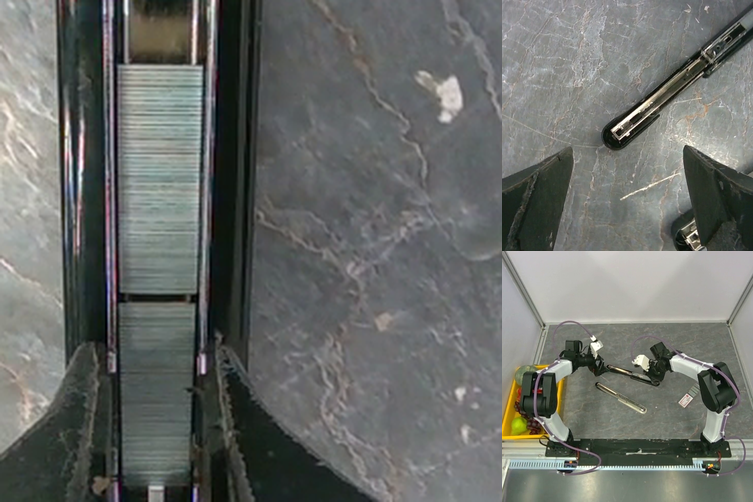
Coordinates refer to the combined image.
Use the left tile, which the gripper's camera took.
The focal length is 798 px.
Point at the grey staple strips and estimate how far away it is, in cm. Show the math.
Location: (159, 195)
Edges: (161, 65), (161, 294)
Size in the image = 294 − 65 = 229 px
Actual size ≈ 3.6 cm
Distance from the camera = focal length × actual size ÷ size in the image = 798 × 3.6 ÷ 229 = 12.5 cm
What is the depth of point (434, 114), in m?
0.144
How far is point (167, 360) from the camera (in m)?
0.135
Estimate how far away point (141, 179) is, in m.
0.121
